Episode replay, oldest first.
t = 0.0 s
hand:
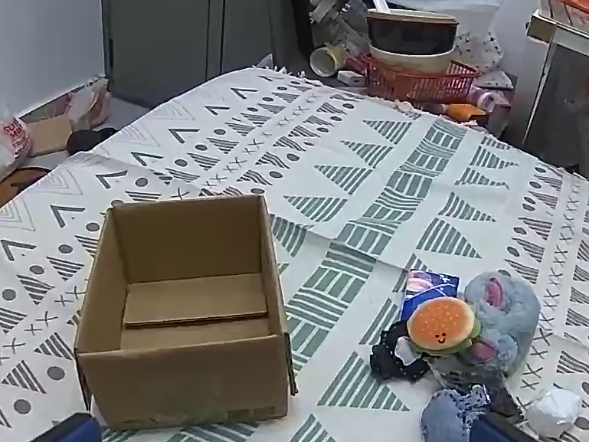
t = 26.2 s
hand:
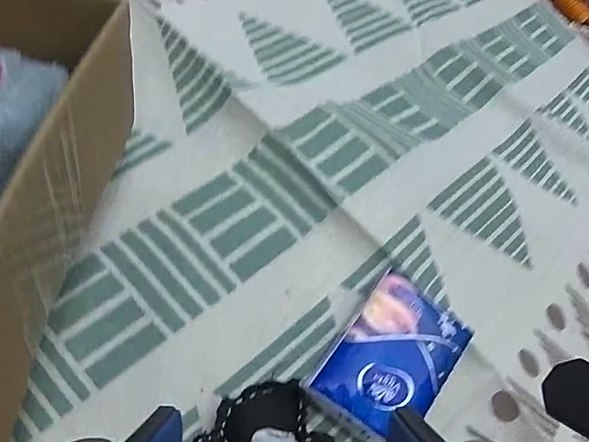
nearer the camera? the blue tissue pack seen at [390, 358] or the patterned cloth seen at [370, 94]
the blue tissue pack

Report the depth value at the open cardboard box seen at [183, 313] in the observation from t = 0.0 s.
~547 mm

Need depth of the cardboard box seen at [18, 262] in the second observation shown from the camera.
~165 mm

